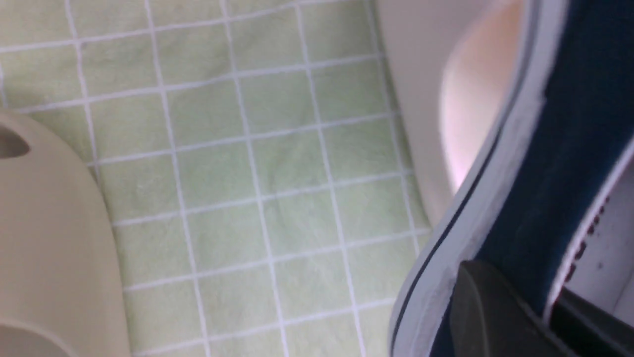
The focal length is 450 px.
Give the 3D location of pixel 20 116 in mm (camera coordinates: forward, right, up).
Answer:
(264, -176, 40)

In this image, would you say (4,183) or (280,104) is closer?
(4,183)

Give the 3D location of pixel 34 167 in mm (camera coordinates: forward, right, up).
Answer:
(245, -155, 9)

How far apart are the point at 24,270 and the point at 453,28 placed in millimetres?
244

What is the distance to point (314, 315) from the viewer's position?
284 mm

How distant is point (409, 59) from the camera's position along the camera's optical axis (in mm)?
266

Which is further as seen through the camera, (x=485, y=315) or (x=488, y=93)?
(x=488, y=93)

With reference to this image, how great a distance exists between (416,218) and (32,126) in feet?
0.784

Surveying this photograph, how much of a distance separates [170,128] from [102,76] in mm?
53

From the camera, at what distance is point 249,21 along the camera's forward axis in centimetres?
29.5

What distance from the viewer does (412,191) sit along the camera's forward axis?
0.296 meters

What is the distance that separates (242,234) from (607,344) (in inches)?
8.97

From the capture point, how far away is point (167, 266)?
0.278m

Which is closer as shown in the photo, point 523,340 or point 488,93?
point 523,340

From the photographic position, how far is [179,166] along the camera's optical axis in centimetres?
28.4

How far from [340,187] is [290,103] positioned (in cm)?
6.4

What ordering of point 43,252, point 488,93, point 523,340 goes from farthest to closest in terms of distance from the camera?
point 488,93 > point 43,252 > point 523,340

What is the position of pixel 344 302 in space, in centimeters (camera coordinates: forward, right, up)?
(28.6, 1.6, -7.6)

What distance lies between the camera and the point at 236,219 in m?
0.284

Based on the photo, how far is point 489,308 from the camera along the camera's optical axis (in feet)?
0.307

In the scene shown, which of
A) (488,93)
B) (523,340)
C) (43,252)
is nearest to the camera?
(523,340)

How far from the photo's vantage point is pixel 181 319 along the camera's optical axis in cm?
27.7

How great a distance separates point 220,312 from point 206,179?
3.29 inches
